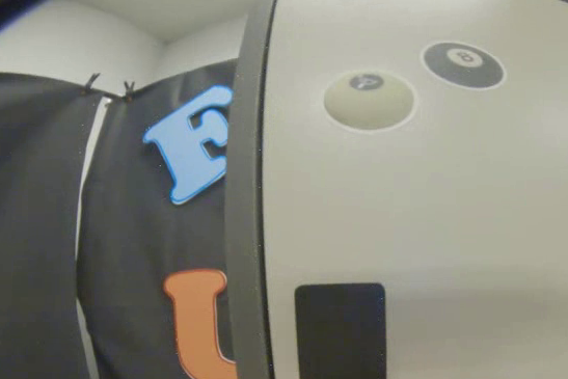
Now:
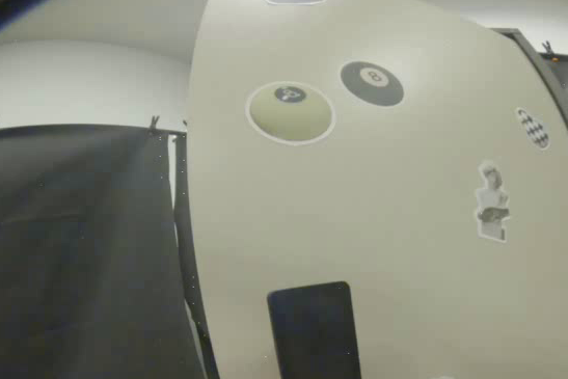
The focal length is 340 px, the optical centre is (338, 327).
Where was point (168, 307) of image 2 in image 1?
[58, 308]
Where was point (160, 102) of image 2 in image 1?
[108, 61]
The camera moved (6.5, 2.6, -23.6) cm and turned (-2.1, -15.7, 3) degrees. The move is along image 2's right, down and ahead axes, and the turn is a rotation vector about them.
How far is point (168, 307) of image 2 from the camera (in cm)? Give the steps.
In image 1: (58, 308)
Lens distortion: too large to triangulate
Depth by eye ≈ 101.3 cm
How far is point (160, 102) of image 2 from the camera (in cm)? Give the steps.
In image 1: (108, 61)
Lens distortion: too large to triangulate
Depth by eye ≈ 99.6 cm
